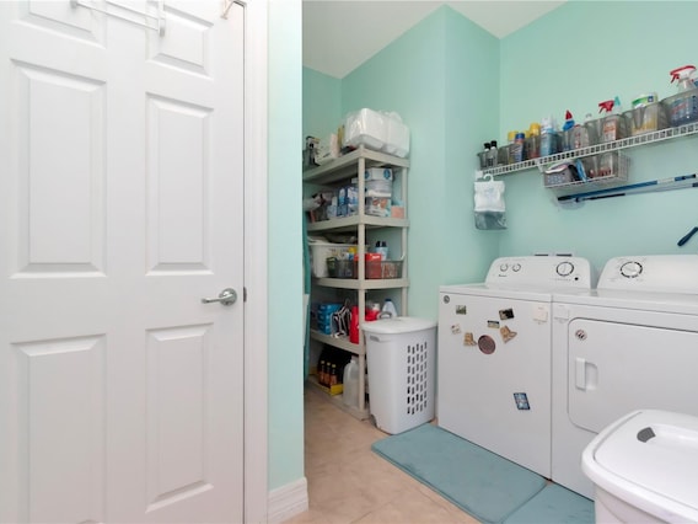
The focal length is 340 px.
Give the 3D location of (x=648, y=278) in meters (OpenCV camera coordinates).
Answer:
(1.44, 0.08, 1.63)

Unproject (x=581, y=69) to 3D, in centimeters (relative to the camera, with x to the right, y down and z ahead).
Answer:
(145, -120, 212)

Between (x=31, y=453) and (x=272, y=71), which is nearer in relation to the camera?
(x=31, y=453)

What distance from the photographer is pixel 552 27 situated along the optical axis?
2.25m

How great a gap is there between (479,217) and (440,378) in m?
1.12

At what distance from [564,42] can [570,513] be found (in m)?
2.61

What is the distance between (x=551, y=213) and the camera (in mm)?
2247

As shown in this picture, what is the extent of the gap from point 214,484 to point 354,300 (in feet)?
5.49

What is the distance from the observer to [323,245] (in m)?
2.66

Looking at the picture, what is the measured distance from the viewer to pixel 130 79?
3.66 ft

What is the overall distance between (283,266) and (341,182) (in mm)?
1750

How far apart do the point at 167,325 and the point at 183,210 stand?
0.40m

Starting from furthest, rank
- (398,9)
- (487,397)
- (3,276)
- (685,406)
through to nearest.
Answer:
1. (398,9)
2. (487,397)
3. (685,406)
4. (3,276)

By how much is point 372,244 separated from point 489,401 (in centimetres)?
145

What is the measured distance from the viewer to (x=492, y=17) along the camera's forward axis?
2338 mm

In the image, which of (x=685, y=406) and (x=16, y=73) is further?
(x=685, y=406)

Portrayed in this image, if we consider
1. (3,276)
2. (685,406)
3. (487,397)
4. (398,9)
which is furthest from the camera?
(398,9)

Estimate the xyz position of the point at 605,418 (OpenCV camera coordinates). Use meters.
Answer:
(1.07, 0.65, 1.42)

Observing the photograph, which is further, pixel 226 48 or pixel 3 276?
pixel 226 48

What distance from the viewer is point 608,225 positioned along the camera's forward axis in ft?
6.55

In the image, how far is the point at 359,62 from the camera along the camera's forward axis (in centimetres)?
291

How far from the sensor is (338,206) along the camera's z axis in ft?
8.54

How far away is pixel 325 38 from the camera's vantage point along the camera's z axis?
2.61 metres
